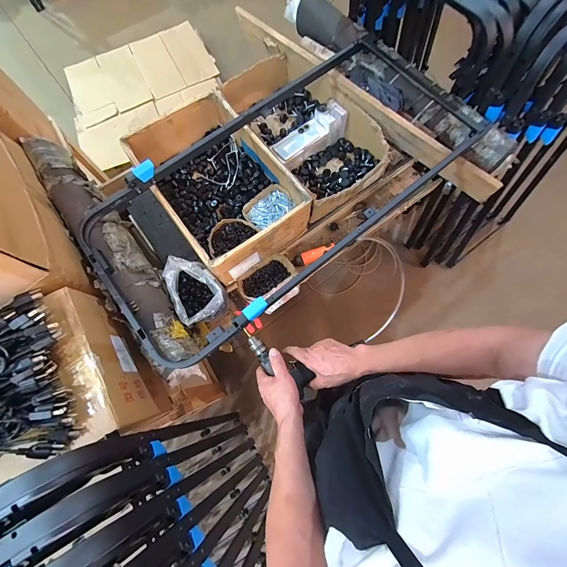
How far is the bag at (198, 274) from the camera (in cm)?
79.9
